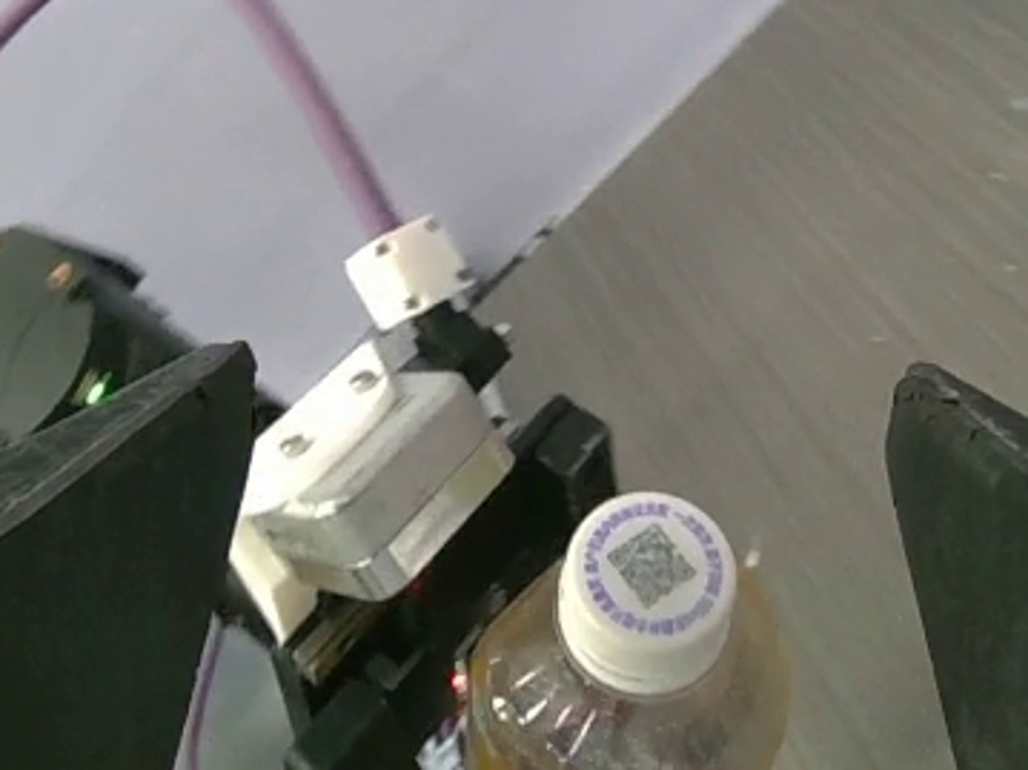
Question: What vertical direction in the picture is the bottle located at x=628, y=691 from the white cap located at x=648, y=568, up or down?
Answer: down

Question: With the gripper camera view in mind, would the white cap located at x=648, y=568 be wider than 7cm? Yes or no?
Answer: No.

